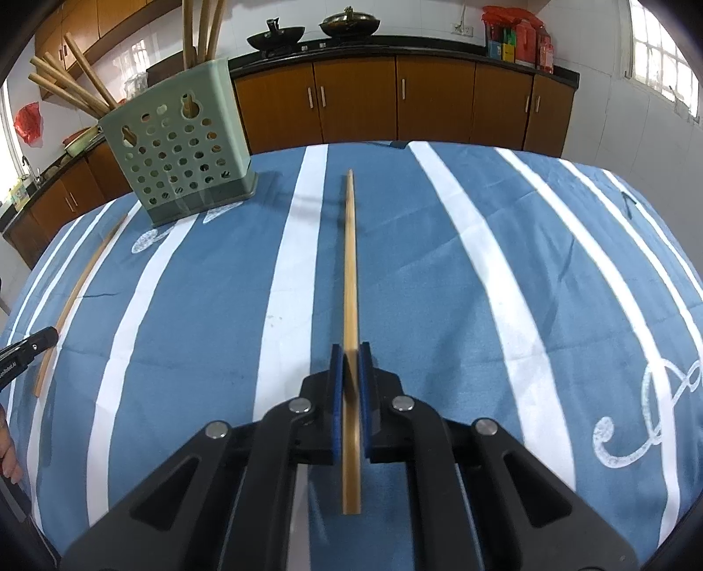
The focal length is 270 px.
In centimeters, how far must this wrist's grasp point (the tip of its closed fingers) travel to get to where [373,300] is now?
4.1

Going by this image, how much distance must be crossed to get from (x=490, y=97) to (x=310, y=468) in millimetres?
1603

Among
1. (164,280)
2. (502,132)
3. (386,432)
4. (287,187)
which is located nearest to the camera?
(386,432)

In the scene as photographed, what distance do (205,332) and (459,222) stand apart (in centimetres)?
19.9

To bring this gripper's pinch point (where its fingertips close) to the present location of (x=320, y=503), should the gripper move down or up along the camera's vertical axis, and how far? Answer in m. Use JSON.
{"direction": "down", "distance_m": 0.056}

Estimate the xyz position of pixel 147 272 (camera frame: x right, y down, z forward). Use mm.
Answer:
(-180, -12, 191)

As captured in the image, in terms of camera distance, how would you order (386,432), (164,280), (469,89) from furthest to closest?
(469,89) → (164,280) → (386,432)

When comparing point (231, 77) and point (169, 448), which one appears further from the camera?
point (231, 77)

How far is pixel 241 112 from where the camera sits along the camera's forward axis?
1.041 metres

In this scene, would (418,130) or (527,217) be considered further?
(418,130)

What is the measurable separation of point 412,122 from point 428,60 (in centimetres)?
35.7

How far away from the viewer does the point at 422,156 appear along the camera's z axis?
0.286m

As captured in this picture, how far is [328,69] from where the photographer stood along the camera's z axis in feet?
3.058

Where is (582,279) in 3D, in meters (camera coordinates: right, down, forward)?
(0.179, -0.006, 0.151)

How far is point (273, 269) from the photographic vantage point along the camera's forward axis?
179mm

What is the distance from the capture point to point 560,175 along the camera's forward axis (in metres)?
0.269

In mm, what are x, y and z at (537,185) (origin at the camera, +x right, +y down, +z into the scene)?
(217, -117, 242)

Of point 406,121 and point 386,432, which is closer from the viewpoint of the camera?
point 386,432

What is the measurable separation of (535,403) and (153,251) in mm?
319

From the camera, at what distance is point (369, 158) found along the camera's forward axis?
284 mm

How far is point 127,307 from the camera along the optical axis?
167 mm

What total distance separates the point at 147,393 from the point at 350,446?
0.127 m

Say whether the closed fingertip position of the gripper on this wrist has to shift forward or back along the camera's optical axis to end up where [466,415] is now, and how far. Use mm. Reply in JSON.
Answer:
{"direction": "back", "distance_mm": 22}

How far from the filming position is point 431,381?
121 mm

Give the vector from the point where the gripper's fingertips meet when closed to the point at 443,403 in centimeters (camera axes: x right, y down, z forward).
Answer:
(4.3, 1.8, -1.6)

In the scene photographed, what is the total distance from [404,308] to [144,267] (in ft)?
0.750

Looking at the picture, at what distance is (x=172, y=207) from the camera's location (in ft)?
0.759
